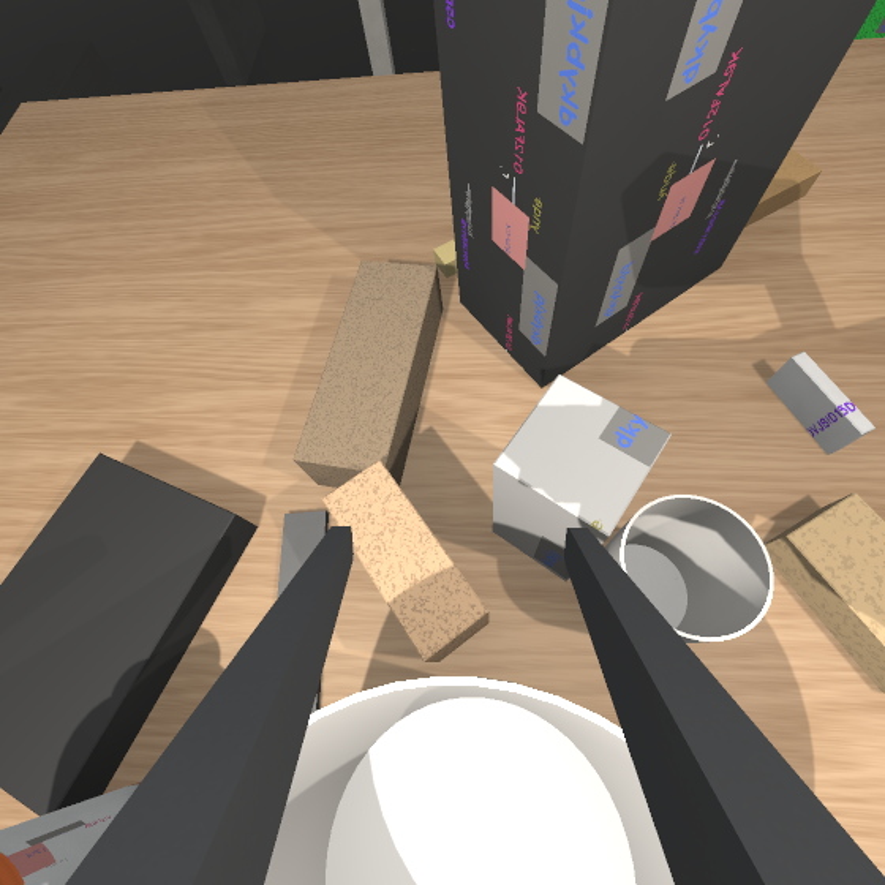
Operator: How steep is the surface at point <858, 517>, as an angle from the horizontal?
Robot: 0°
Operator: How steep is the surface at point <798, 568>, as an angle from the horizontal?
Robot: 90°
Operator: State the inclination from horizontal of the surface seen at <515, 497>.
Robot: 90°
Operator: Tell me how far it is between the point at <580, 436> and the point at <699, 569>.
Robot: 127 millimetres
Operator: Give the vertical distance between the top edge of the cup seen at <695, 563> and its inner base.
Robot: 87 millimetres
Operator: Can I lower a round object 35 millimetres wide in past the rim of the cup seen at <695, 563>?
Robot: yes
